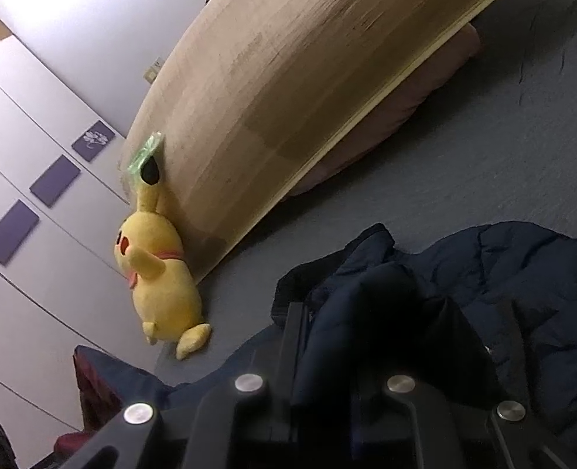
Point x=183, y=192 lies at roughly 0.797 meters from the camera.
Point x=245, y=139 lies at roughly 0.666 meters from the camera.
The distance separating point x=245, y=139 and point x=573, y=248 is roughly 0.578 meters.
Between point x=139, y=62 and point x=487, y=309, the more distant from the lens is point x=139, y=62.
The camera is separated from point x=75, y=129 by 1.834 meters.
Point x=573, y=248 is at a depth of 0.219 meters.
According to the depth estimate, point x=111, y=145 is 1.997 meters from the camera.
